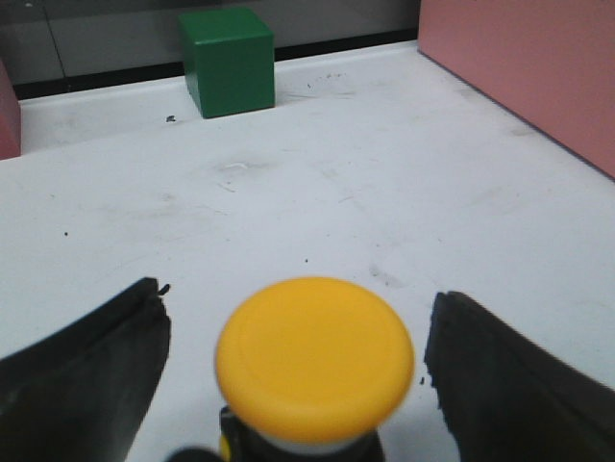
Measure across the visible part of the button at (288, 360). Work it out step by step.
Actual size ≈ 4.0 cm
Edge pixels: (215, 360), (413, 360)
Size in the image = 413 − 215 = 198 px
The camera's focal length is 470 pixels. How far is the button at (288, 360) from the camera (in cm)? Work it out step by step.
Distance from the camera = focal length × actual size / size in the image = 470 × 4.0 / 198 = 9.5 cm
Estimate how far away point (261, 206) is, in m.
0.237
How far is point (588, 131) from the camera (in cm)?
25.7
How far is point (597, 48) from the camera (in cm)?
23.8
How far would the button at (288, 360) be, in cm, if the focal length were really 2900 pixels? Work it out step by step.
Distance from the camera = focal length × actual size / size in the image = 2900 × 4.0 / 198 = 58.6 cm
